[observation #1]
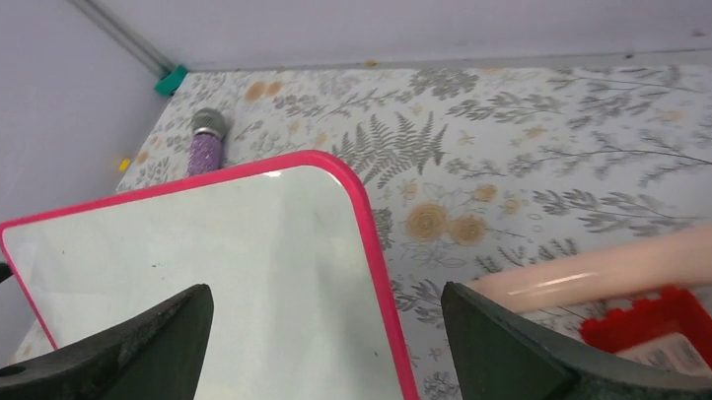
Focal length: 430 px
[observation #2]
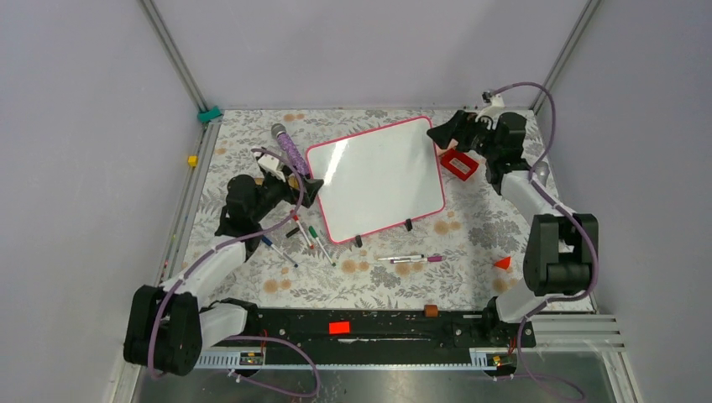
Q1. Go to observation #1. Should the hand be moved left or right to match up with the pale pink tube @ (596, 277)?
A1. Hmm, right.

